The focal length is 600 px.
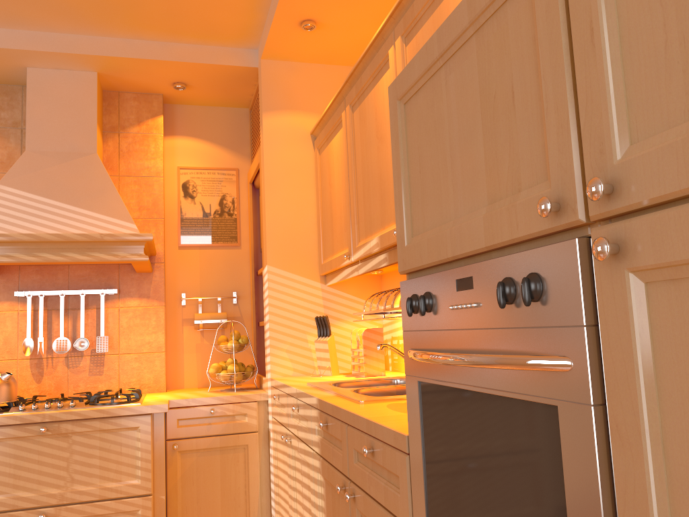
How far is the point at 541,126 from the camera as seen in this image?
0.77 meters

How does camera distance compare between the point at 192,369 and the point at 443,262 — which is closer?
the point at 443,262

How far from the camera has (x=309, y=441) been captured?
2089mm

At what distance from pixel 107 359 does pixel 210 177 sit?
1.22m

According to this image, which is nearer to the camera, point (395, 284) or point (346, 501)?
point (346, 501)

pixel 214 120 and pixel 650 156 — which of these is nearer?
pixel 650 156

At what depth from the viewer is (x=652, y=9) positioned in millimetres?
592

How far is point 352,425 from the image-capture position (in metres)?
1.58

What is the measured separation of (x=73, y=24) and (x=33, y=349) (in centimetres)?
167

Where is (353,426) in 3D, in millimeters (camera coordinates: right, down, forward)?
(24, 442, 1573)

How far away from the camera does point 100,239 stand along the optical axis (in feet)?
9.17

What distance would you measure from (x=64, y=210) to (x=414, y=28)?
1.94 m

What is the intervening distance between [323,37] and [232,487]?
2.25 m

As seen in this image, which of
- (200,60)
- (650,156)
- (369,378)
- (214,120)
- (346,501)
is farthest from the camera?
(214,120)

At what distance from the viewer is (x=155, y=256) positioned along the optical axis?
3385 mm

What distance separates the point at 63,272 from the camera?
10.6 feet

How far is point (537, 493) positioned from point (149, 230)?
298cm

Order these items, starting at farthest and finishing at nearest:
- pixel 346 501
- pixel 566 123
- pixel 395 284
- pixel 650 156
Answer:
pixel 395 284 > pixel 346 501 > pixel 566 123 > pixel 650 156

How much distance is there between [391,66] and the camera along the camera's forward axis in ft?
6.65

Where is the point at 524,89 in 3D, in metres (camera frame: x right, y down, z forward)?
(0.24, -0.23, 0.81)

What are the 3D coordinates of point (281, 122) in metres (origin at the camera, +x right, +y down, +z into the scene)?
(-0.33, -0.71, 3.11)

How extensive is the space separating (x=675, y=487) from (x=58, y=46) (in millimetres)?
3207

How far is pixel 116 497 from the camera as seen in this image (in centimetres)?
263
